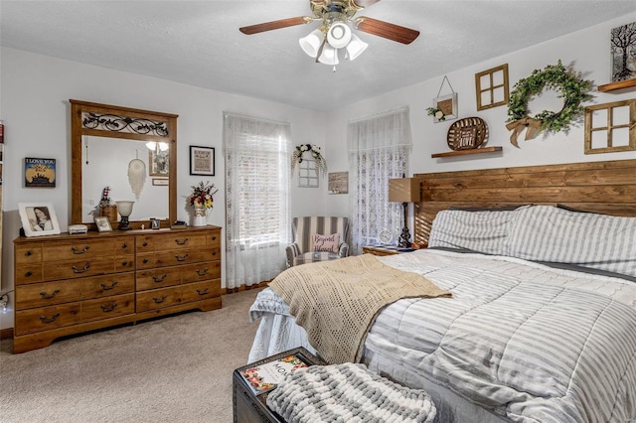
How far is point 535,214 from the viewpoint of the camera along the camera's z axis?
2.49 meters

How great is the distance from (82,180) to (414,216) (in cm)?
351

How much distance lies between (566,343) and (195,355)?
239 centimetres

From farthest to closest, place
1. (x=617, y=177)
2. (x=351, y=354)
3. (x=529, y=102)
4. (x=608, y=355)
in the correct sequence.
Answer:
(x=529, y=102), (x=617, y=177), (x=351, y=354), (x=608, y=355)

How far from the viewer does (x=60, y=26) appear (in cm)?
250

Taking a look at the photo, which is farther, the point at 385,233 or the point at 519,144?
the point at 385,233

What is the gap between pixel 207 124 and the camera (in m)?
4.00

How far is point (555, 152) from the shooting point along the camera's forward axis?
2.76m

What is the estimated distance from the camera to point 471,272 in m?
2.00

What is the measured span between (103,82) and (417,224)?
3667mm

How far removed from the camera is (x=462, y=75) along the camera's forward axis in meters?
3.38

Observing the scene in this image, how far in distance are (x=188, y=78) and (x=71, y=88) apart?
110 centimetres

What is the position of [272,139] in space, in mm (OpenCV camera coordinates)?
(-625, -996, 4508)

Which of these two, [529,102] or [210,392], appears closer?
[210,392]

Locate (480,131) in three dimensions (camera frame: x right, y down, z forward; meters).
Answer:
(1.60, -0.79, 3.20)

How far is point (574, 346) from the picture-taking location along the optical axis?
3.44 ft

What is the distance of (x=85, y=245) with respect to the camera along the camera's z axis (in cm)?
283

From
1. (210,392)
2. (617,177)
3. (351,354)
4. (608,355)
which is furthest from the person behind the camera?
(617,177)

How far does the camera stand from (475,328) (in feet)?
3.94

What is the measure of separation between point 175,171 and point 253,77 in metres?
1.38

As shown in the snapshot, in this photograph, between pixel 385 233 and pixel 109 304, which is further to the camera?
pixel 385 233

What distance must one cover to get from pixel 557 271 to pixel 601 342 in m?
1.14

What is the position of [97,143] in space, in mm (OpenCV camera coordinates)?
(-2217, -686, 3283)
